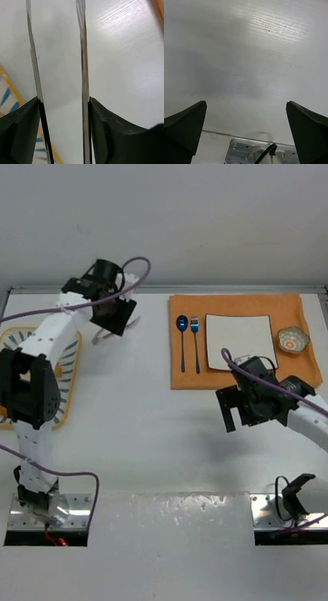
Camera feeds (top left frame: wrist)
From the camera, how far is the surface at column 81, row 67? 28.3 cm.
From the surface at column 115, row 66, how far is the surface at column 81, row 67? 6.1 cm.
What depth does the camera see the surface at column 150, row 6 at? 24.7 cm.
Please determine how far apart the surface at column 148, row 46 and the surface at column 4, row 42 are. 26.0 cm.
